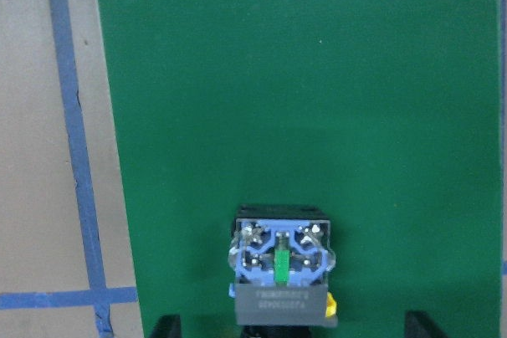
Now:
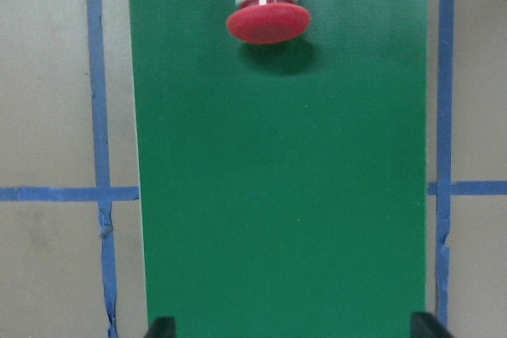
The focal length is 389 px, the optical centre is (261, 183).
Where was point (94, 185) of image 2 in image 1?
[87, 287]
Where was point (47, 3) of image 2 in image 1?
[11, 79]
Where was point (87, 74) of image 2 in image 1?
[67, 160]
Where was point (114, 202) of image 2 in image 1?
[112, 305]
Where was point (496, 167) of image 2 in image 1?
out of view
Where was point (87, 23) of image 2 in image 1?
[62, 100]
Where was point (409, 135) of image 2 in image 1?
[475, 258]
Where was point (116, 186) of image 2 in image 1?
[113, 287]
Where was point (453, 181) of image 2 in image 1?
[505, 260]
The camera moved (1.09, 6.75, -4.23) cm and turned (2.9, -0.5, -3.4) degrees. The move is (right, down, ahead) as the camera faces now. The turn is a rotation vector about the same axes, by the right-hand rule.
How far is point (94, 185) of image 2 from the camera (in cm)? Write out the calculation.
Match in image 1: (87, 287)
Lens distortion: small
Corrected for the turn = (87, 287) rotated by (-2.9, 0.5, 3.4) degrees = (82, 297)
Shift in y = 297 - 185 = 112 px
Pixels from centre = 297 - 183 = 114 px
Depth = (focal length · move down - pixels from centre · move ahead) / shift = (389 · 6.75 - 114 · (-4.23)) / 112 = (2625.75 - (-482.22)) / 112 = 3107.97 / 112 = 27.7 cm
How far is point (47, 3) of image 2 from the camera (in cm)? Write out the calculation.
Match in image 1: (11, 79)
Lens distortion: small
Corrected for the turn = (11, 79) rotated by (-2.9, 0.5, 3.4) degrees = (25, 86)
Shift in y = 86 - 3 = 83 px
Pixels from centre = 86 - 183 = -97 px
Depth = (focal length · move down - pixels from centre · move ahead) / shift = (389 · 6.75 - (-97) · (-4.23)) / 83 = (2625.75 - 410.31) / 83 = 2215.44 / 83 = 26.7 cm
